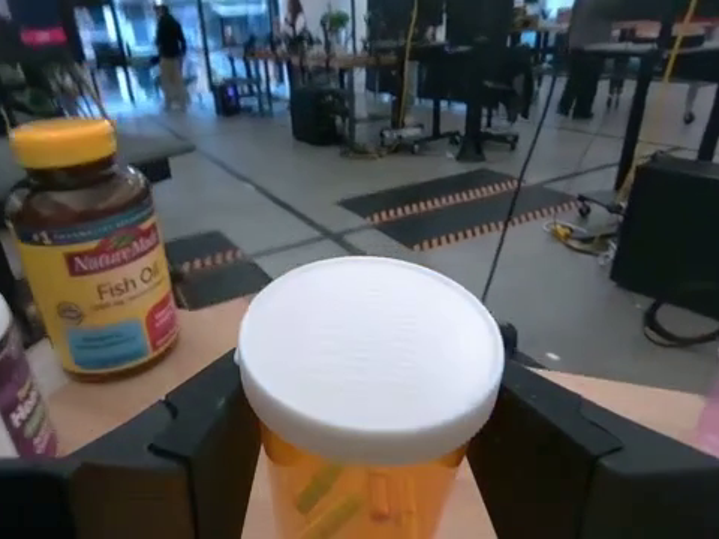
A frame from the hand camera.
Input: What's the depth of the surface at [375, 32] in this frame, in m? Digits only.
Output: 4.42
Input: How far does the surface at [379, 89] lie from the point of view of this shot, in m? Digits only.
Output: 4.79
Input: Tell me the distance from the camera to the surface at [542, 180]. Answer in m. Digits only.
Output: 3.65
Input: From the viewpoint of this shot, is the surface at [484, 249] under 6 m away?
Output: yes
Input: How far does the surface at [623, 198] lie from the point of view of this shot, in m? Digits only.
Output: 2.74
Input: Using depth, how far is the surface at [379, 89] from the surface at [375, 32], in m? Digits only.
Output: 0.54
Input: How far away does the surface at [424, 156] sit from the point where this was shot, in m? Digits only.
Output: 4.33
